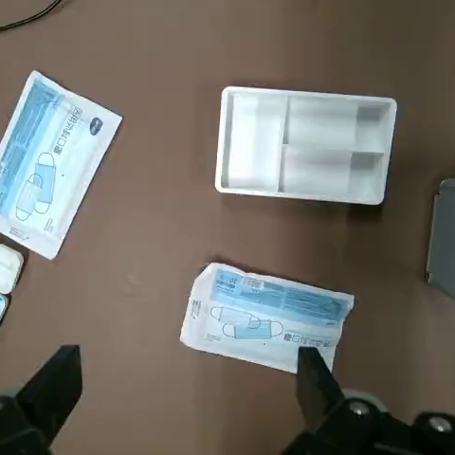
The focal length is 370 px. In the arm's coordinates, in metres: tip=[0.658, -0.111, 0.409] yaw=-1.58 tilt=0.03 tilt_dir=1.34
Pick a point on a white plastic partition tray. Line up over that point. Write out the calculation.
White plastic partition tray: pixel (288, 144)
Going straight down, the gripper lands at: (218, 233)
Offset right in the image ~ 0.103 m
Offset up in the image ~ 0.131 m
Image right, in the arm's axes = (cos(yaw), sin(yaw)) = (cos(-1.58), sin(-1.58)) = (-0.009, -1.000)
Image up, in the arm's axes = (-sin(yaw), cos(yaw)) = (1.000, -0.009)
Move = offset right * image right + offset up * image up = 0.103 * (-0.009, -1.000) + 0.131 * (1.000, -0.009) = (0.130, -0.104) m
New position = tip + move = (0.658, -0.111) + (0.130, -0.104) = (0.788, -0.215) m
Distance to move = sqrt(0.130**2 + (-0.104)**2) = 0.166 m
Lined up before the move (within 0.02 m)? 0.166 >= 0.02, so no
